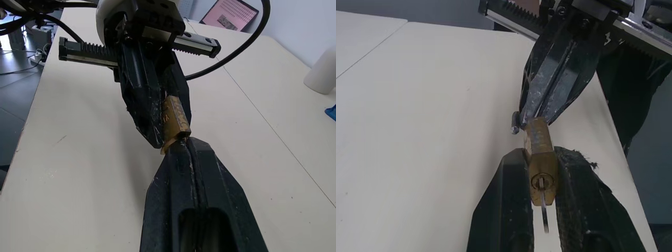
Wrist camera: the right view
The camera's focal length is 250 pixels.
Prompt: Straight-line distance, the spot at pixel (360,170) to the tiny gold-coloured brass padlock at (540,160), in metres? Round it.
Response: 0.21 m

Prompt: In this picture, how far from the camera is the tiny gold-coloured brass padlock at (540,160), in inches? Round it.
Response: 3 in

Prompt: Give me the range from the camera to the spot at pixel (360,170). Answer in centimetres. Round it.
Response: 23 cm

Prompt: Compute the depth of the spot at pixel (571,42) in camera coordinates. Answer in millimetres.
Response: 129 mm

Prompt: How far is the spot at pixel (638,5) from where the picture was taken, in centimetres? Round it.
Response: 14 cm

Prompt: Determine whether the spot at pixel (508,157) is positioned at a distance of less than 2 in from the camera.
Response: no

